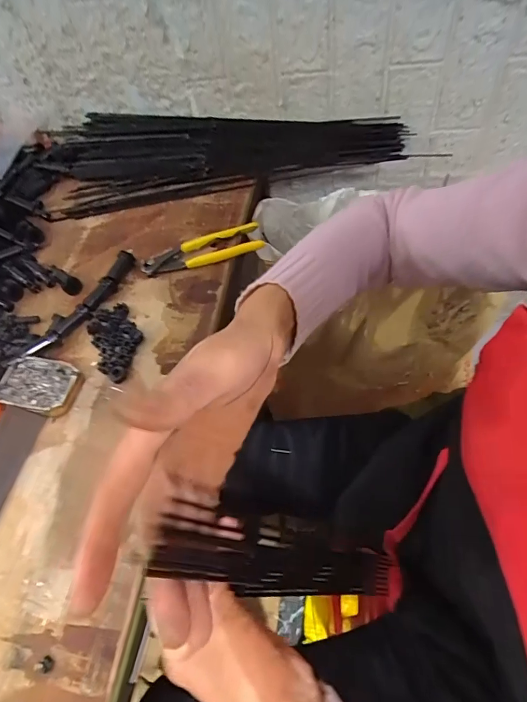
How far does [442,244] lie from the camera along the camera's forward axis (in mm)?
318

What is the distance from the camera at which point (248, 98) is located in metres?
0.599

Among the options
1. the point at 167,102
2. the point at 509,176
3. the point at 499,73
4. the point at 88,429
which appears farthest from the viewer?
the point at 167,102

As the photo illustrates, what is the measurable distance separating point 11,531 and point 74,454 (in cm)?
8.7

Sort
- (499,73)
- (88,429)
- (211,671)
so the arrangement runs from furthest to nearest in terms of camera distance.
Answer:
(499,73) > (88,429) > (211,671)

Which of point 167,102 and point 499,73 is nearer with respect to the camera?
point 499,73

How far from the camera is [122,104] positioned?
25.76 inches

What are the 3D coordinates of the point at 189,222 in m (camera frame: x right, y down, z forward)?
(-0.107, -0.186, 0.587)

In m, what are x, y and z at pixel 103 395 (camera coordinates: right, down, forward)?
(-0.181, 0.051, 0.459)

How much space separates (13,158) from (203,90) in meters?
0.323

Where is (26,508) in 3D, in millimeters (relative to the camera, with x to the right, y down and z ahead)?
(-233, 155, 399)

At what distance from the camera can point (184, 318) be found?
500mm

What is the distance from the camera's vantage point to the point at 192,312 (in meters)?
0.505

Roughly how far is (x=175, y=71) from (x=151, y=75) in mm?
45

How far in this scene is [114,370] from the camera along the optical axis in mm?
462

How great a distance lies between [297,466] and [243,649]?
0.790 ft

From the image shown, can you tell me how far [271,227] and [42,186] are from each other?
368 mm

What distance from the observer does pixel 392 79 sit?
1.836 ft

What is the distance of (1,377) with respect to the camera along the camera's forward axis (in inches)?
18.07

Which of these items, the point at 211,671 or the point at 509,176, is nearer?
the point at 211,671

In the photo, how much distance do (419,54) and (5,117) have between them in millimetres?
670

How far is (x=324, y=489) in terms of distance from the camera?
0.491m

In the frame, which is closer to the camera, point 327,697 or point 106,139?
point 327,697
